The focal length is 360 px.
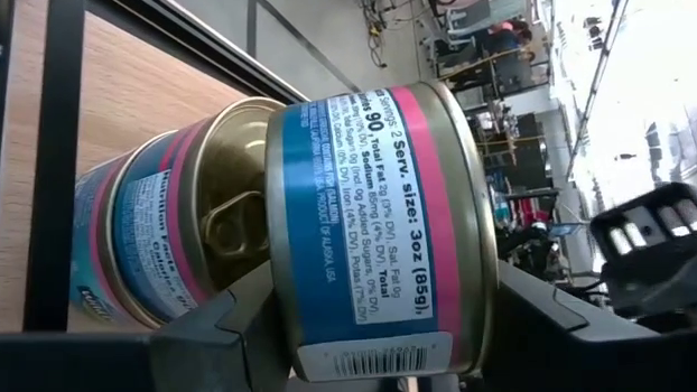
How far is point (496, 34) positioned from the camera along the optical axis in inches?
181.67

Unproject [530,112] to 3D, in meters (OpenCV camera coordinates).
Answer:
(2.254, -1.032, 4.451)

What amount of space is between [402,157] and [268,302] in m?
0.04

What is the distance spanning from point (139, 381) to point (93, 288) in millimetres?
119

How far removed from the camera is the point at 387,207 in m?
0.07

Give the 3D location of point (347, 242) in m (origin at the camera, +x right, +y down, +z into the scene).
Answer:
(0.000, 0.009, 0.073)

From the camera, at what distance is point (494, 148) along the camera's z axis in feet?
15.24

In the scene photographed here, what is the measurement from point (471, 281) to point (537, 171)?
16.068 feet

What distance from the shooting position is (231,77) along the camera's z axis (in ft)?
1.50

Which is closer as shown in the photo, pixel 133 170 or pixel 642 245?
pixel 133 170

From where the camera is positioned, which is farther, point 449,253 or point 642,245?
point 642,245

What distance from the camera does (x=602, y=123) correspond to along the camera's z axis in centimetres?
400.3

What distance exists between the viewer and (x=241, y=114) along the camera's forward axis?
116mm

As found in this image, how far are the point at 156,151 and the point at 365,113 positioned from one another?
0.08 meters

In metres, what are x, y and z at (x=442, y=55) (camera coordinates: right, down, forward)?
(1.299, -1.949, 5.015)

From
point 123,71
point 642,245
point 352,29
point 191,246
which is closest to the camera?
point 191,246

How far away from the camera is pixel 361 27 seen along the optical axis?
351.7 centimetres

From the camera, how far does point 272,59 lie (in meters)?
2.14

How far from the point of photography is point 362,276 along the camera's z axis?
0.240 feet

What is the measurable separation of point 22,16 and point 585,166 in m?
4.91

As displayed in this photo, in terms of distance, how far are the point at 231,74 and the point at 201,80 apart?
0.821 ft

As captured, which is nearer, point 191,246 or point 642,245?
point 191,246

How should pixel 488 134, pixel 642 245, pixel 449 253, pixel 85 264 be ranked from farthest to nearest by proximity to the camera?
pixel 488 134
pixel 642 245
pixel 85 264
pixel 449 253
